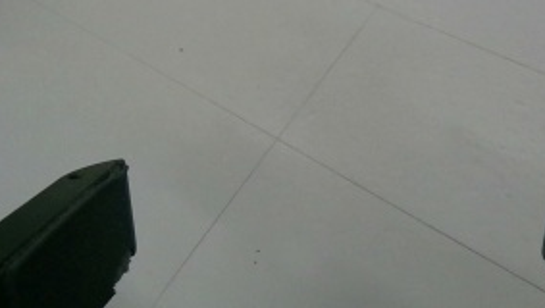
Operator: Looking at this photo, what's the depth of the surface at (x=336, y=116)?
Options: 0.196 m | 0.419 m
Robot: 0.196 m
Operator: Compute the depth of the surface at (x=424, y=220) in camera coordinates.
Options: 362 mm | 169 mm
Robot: 169 mm
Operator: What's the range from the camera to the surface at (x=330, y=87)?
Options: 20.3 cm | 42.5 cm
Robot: 20.3 cm
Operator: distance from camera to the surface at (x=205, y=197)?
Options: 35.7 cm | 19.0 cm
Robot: 19.0 cm
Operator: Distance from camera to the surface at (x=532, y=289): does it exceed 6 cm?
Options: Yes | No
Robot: Yes
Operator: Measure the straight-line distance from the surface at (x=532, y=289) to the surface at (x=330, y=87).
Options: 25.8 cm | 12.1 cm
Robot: 12.1 cm
